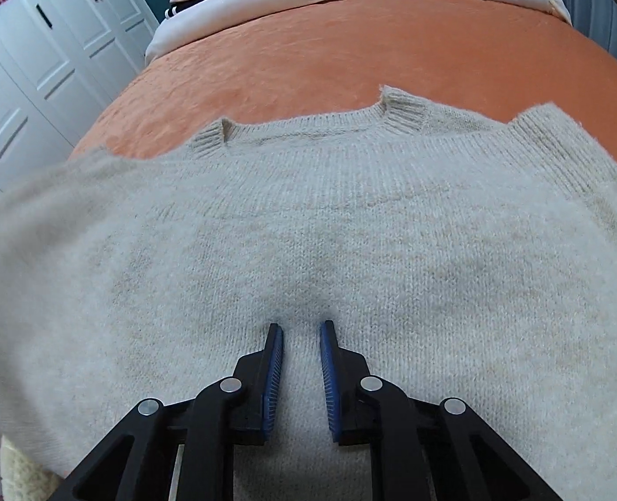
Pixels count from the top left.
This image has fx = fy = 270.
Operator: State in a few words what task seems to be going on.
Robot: Handling or folding clothing
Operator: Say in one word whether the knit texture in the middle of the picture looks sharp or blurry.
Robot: Sharp
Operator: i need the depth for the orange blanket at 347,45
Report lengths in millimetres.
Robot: 279 millimetres
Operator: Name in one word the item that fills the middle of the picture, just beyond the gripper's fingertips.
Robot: Sweater
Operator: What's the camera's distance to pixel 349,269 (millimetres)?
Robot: 116 millimetres
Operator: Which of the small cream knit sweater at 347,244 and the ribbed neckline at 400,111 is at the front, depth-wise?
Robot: the small cream knit sweater
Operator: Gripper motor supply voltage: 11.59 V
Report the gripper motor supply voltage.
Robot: 11.59 V
